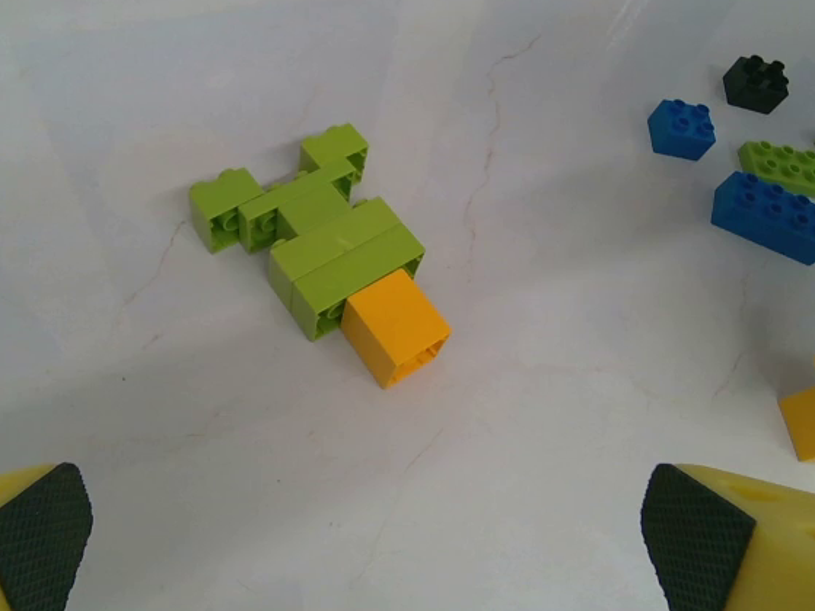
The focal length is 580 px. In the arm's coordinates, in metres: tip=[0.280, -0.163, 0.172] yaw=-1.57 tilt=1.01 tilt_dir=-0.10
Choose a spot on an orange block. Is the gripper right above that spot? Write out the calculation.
Orange block: pixel (392, 325)
Where the gripper would land: (306, 577)
Gap right in the picture ≈ 0.032 m
Gap up in the picture ≈ 0.097 m
Picture right, in the arm's axes = (cos(yaw), sin(yaw)) = (cos(-1.57), sin(-1.57)) = (0.001, -1.000)
Picture up, in the arm's axes = (-sin(yaw), cos(yaw)) = (1.000, 0.001)
Move = gap right × picture right + gap up × picture up = 0.032 × (0.001, -1.000) + 0.097 × (1.000, 0.001) = (0.097, -0.032) m
New position = tip + move = (0.280, -0.163) + (0.097, -0.032) = (0.377, -0.195) m
Distance to move = √(0.097² + (-0.032)²) = 0.102 m
Lined up (within 0.02 m)? 0.102 ≥ 0.02, so no
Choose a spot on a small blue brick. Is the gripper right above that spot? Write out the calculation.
Small blue brick: pixel (755, 209)
Where the gripper would land: (306, 577)
Gap right in the picture ≈ 0.256 m
Gap up in the picture ≈ 0.194 m
Picture right, in the arm's axes = (cos(yaw), sin(yaw)) = (cos(-1.57), sin(-1.57)) = (0.001, -1.000)
Picture up, in the arm's axes = (-sin(yaw), cos(yaw)) = (1.000, 0.001)
Move = gap right × picture right + gap up × picture up = 0.256 × (0.001, -1.000) + 0.194 × (1.000, 0.001) = (0.194, -0.256) m
New position = tip + move = (0.280, -0.163) + (0.194, -0.256) = (0.474, -0.419) m
Distance to move = √(0.194² + (-0.256)²) = 0.321 m
Lined up (within 0.02 m)? 0.321 ≥ 0.02, so no
